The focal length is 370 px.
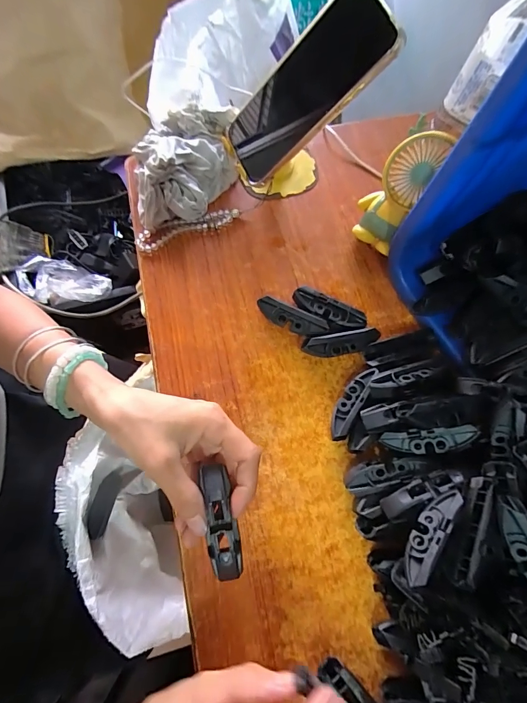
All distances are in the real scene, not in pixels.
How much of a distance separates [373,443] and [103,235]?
0.662 meters

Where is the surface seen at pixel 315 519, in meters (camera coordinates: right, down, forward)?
(0.040, 0.136, 0.314)

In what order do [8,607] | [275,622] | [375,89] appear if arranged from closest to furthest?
1. [275,622]
2. [8,607]
3. [375,89]

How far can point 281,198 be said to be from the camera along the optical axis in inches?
16.48

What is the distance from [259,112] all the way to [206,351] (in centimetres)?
26.5

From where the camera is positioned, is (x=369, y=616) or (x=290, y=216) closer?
(x=369, y=616)

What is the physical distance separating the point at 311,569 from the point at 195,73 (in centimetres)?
61.7

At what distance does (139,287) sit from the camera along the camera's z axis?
0.670 meters

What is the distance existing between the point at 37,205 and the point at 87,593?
743mm

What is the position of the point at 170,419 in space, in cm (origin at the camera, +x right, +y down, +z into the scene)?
(-6.3, 4.4, 24.1)

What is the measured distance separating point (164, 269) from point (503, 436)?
323mm

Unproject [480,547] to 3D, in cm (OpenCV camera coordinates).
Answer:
(13.5, 12.3, 25.5)

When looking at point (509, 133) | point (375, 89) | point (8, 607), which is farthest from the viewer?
point (375, 89)

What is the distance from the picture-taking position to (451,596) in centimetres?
25.5

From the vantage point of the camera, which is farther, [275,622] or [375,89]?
[375,89]

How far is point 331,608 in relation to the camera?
29.5 cm

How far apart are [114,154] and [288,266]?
0.657 m

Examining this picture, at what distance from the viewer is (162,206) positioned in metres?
0.369

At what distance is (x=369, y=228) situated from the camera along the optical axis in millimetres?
387

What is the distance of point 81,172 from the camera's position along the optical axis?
0.842m

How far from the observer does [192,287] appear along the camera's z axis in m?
0.369

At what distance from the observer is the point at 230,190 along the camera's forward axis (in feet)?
1.378
